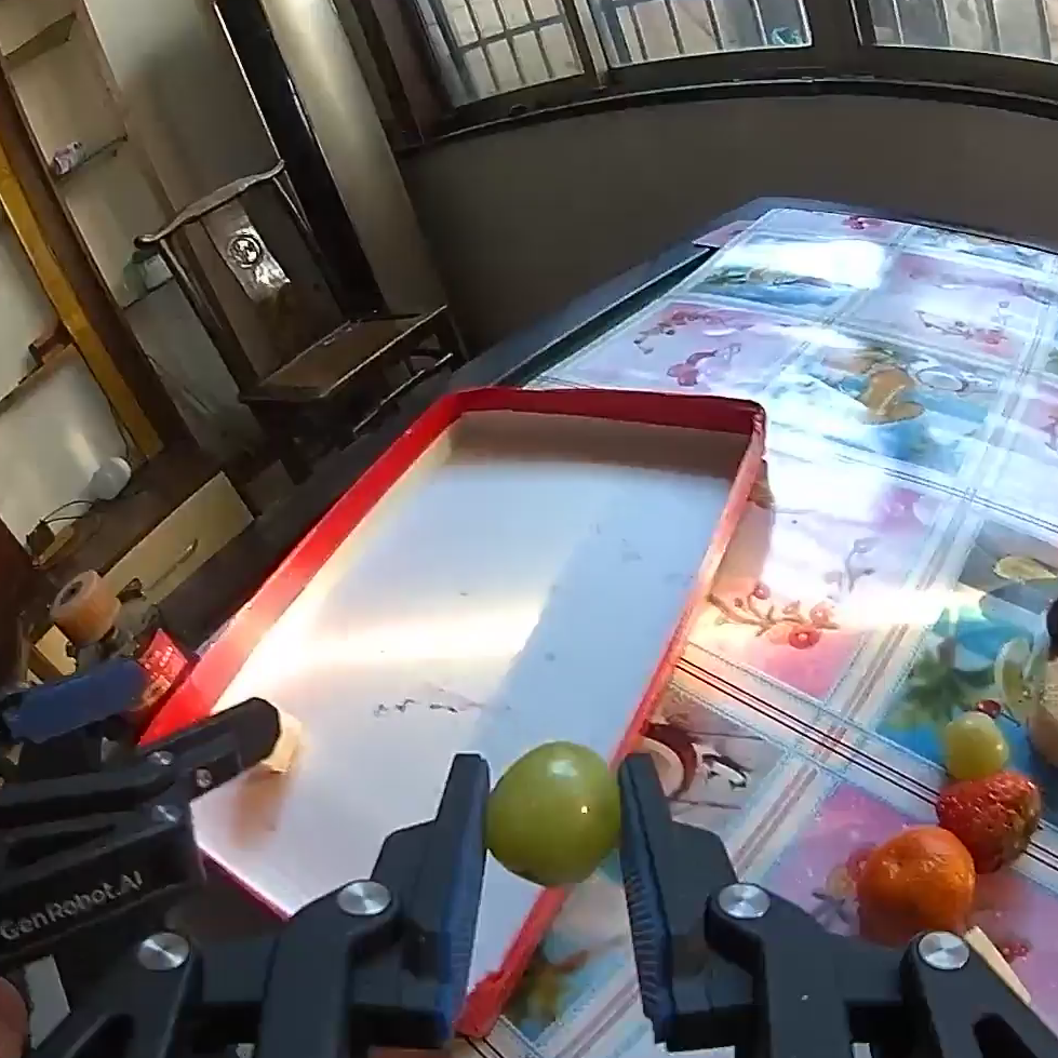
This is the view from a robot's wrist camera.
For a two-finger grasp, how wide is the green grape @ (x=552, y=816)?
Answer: 2.2 centimeters
